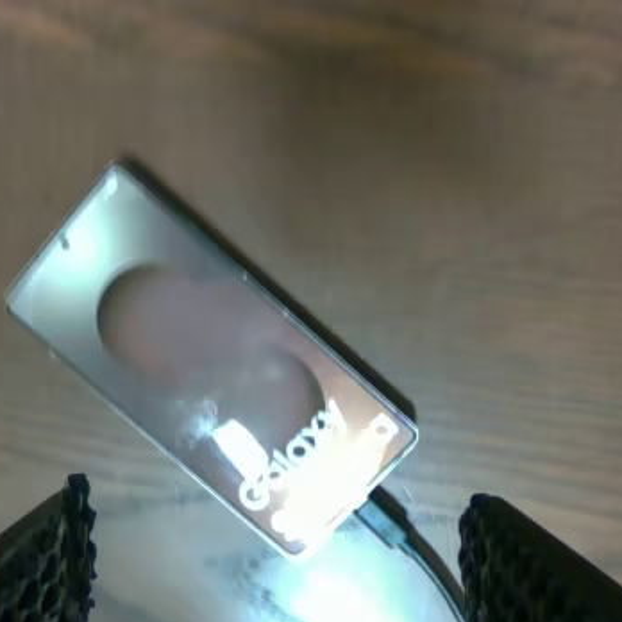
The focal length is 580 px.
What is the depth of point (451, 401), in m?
0.240
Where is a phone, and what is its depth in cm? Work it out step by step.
Location: (251, 395)
Endpoints: (61, 226), (365, 497)
Span in pixels = √((365 − 61)² + (497 − 226)²) = 407 px
Real span ≈ 16.3 cm
Depth = focal length × real span ÷ span in pixels = 580 × 16.3 ÷ 407 = 23.2 cm
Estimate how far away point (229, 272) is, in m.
0.228
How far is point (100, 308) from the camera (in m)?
0.232
